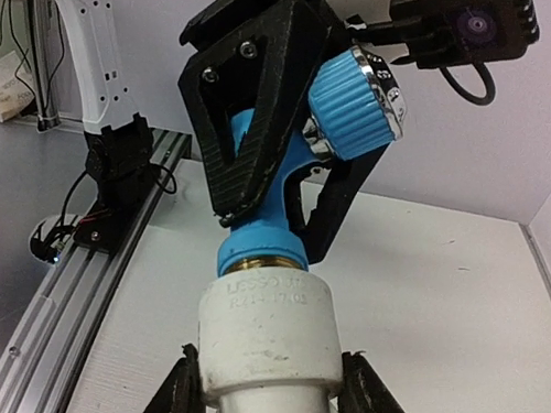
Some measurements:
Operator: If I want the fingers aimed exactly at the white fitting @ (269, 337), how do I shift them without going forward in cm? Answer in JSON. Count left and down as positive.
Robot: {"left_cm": 0, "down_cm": -2}
